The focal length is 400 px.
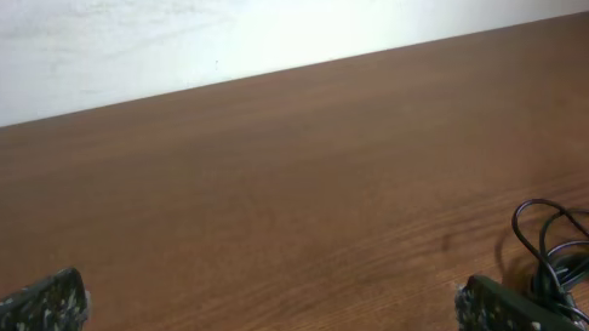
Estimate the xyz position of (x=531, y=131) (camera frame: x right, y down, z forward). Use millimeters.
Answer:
(268, -39, 452)

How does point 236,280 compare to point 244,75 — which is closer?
point 236,280

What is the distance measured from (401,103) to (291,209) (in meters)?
0.246

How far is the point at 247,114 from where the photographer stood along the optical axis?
50.9 cm

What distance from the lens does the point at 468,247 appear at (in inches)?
12.46

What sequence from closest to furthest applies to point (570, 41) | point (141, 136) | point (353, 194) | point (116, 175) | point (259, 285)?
point (259, 285)
point (353, 194)
point (116, 175)
point (141, 136)
point (570, 41)

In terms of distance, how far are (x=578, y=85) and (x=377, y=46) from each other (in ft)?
0.980

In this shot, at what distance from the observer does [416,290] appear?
286 mm

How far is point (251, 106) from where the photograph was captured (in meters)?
0.528

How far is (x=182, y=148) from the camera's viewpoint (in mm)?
448

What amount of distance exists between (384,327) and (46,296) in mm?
230

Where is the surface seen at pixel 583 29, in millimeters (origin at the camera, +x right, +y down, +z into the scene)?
(536, -252, 734)

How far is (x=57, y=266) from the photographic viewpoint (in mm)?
312

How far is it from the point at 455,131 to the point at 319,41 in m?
0.284

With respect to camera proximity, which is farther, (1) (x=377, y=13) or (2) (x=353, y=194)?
(1) (x=377, y=13)

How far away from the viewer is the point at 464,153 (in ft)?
1.387

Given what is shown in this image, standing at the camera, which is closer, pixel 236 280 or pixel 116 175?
pixel 236 280

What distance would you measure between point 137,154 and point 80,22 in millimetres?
210

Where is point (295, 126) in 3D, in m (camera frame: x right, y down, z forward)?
(0.000, -0.048, 0.481)

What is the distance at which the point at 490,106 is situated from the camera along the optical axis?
1.662 ft

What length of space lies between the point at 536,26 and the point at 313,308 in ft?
2.485

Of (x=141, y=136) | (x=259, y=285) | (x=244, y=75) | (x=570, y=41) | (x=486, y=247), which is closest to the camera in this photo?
(x=259, y=285)

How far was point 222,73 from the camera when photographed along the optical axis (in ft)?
1.992
